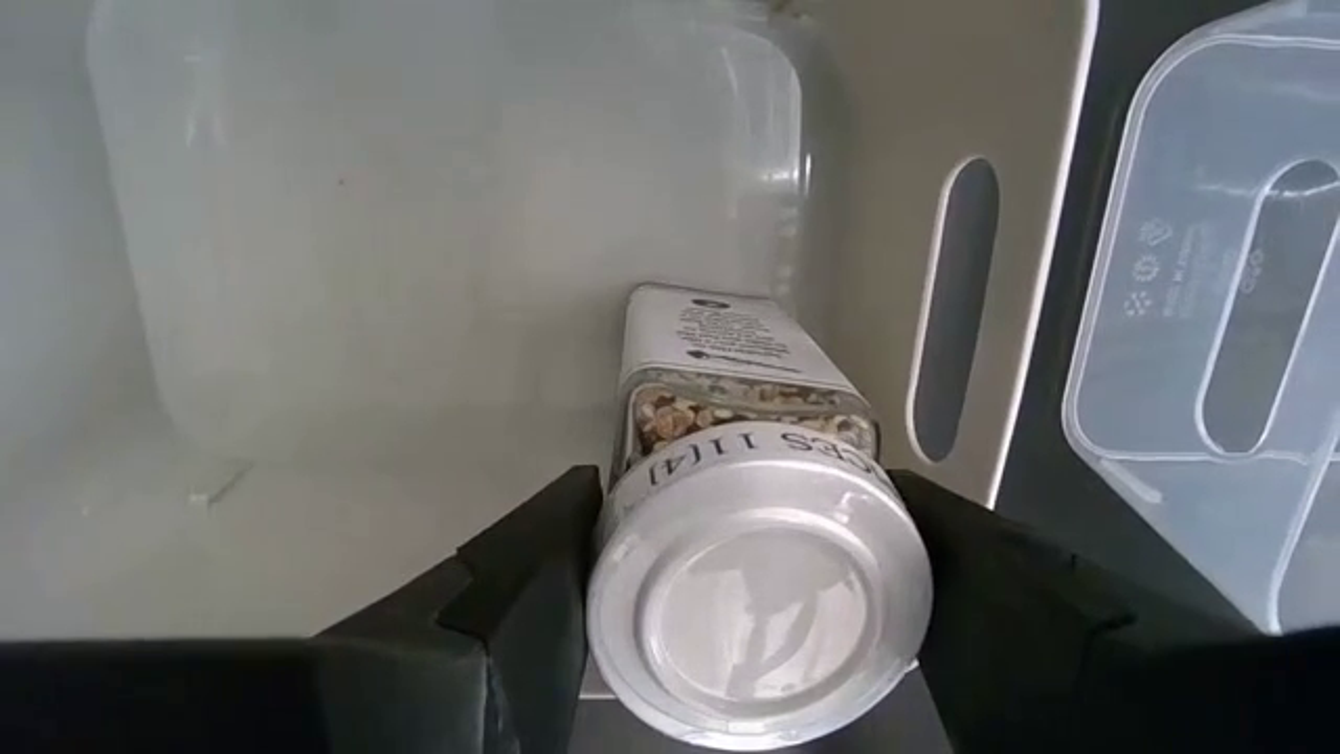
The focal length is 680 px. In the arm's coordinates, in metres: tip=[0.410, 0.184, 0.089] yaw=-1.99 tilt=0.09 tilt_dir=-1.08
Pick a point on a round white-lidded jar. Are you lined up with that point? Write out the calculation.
Round white-lidded jar: at (754, 566)
Going straight down, the gripper lands at: (738, 496)
Offset right in the picture ≈ -0.002 m
Offset up in the picture ≈ 0.005 m (measured in the arm's xy plane; from this camera angle, the point appears below the landing spot)
Picture right, in the arm's axes = (cos(yaw), sin(yaw)) = (cos(-1.99), sin(-1.99)) = (-0.407, -0.913)
Picture up, in the arm's axes = (-sin(yaw), cos(yaw)) = (0.913, -0.407)
Move = offset right × picture right + offset up × picture up = -0.002 × (-0.407, -0.913) + 0.005 × (0.913, -0.407) = (0.005, 0.000) m
Target = tip + move = (0.410, 0.184) + (0.005, 0.000) = (0.415, 0.184) m
Distance to move = √(0.005² + 0.000²) = 0.005 m
Lined up (within 0.02 m)? 0.005 < 0.02, so yes
